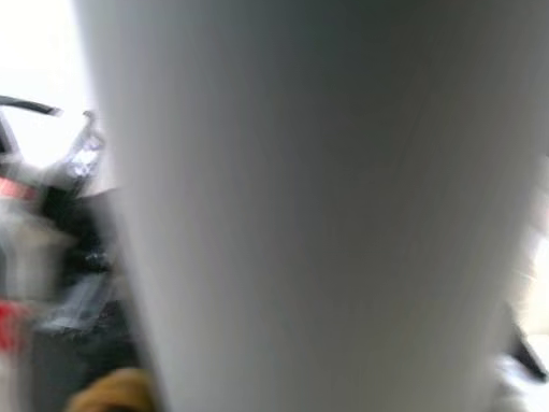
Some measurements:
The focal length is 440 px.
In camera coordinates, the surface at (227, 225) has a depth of 6.1 centimeters.
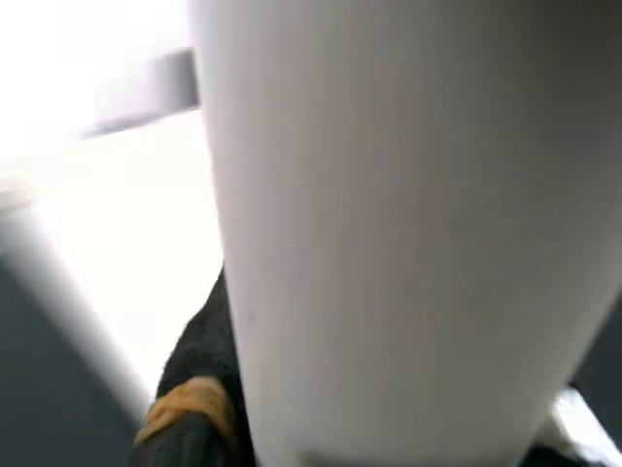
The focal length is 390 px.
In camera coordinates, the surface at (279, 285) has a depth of 6.4 centimeters.
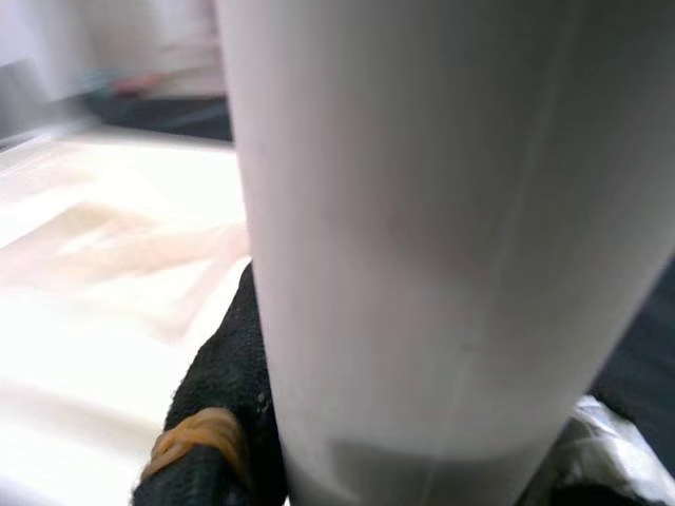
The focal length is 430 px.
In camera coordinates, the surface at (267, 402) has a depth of 6.5 centimeters.
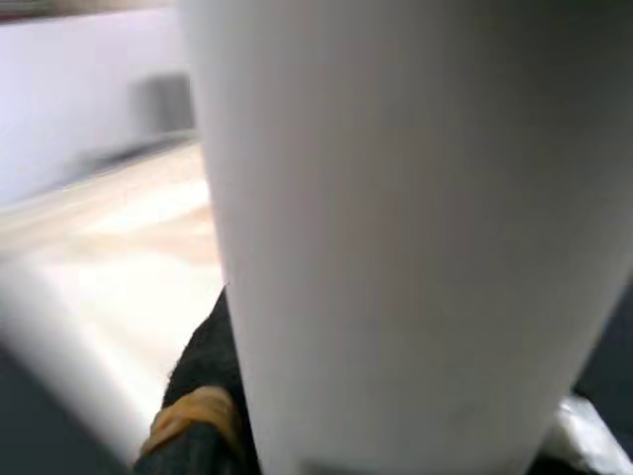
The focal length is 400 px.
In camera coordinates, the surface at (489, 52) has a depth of 4.9 centimeters.
